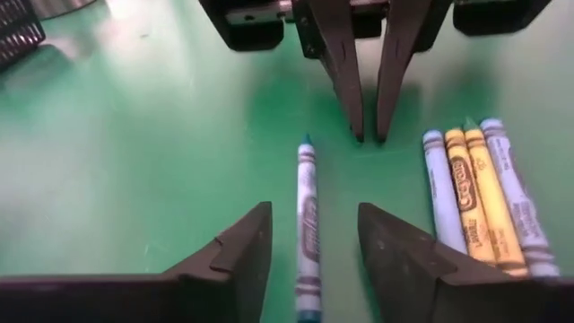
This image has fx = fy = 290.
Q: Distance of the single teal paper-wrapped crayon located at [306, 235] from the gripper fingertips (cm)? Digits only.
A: 0.9
